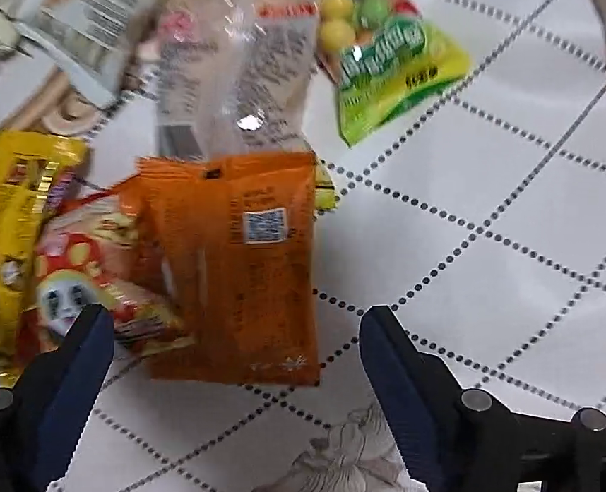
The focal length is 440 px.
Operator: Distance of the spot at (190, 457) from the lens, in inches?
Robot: 7.6 inches
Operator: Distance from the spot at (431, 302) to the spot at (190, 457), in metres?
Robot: 0.135 metres
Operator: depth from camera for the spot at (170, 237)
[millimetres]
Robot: 179 millimetres
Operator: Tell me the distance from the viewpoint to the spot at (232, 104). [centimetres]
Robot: 19.4 centimetres
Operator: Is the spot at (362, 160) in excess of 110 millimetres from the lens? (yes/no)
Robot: yes
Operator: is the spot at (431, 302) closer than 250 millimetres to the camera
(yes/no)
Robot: yes
